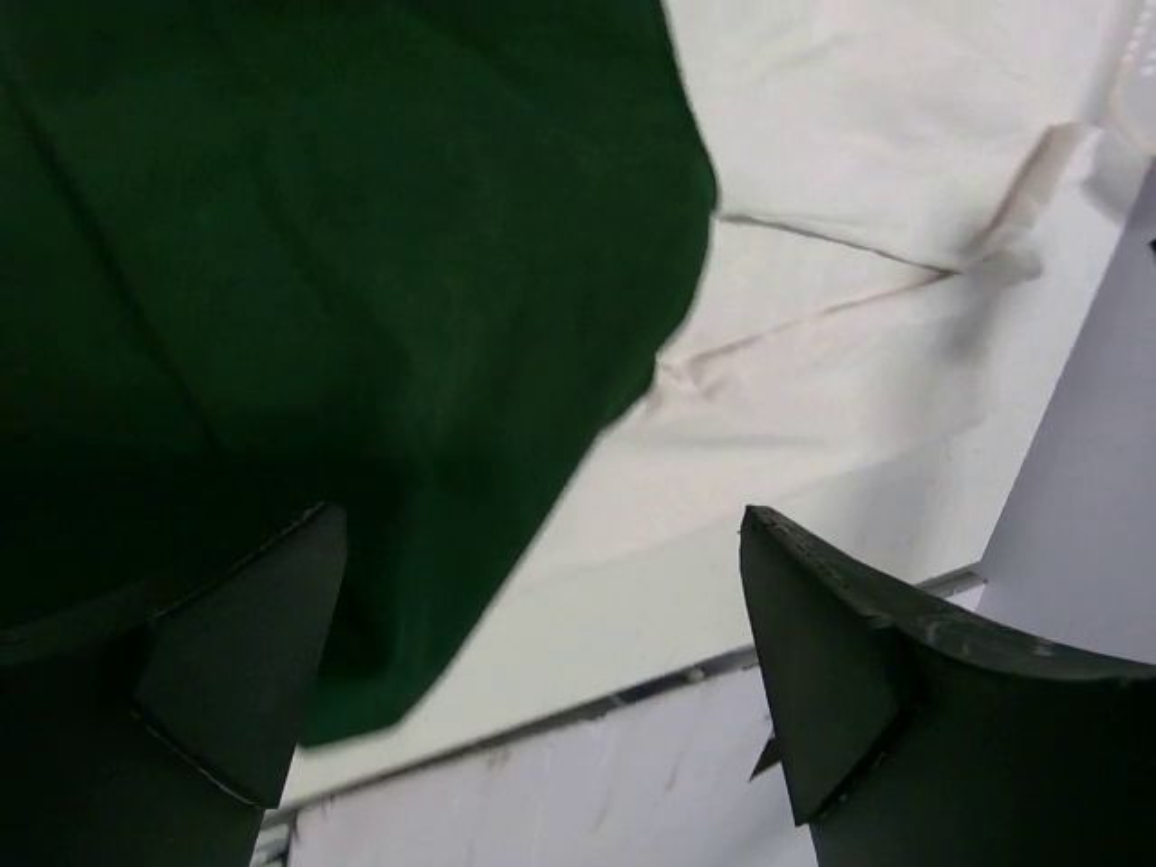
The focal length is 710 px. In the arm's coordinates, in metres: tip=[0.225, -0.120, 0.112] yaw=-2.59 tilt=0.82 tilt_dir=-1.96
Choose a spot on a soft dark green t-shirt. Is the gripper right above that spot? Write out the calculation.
Soft dark green t-shirt: pixel (358, 253)
Spot straight below the gripper: (367, 410)
Error right in the image ≈ 0.005 m
Error up in the image ≈ 0.044 m
Image right, in the arm's axes = (cos(yaw), sin(yaw)) = (cos(-2.59), sin(-2.59)) = (-0.852, -0.524)
Image up, in the arm's axes = (-sin(yaw), cos(yaw)) = (0.524, -0.852)
Move = error right × image right + error up × image up = 0.005 × (-0.852, -0.524) + 0.044 × (0.524, -0.852) = (0.019, -0.040) m
Target = tip + move = (0.225, -0.120) + (0.019, -0.040) = (0.244, -0.160) m
Length of the move = √(0.019² + (-0.040)²) = 0.044 m
Lined up (within 0.02 m)? 0.044 ≥ 0.02, so no
